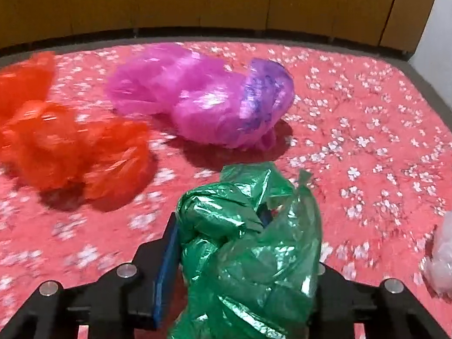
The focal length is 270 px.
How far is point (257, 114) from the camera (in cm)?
14.6
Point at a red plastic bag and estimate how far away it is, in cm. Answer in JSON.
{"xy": [115, 145], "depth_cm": 14.2}
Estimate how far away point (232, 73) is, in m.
0.16
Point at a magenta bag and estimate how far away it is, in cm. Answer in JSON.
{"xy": [212, 104], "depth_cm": 14.7}
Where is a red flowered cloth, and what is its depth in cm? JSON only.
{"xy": [387, 166], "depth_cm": 18.3}
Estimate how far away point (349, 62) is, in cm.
29.4
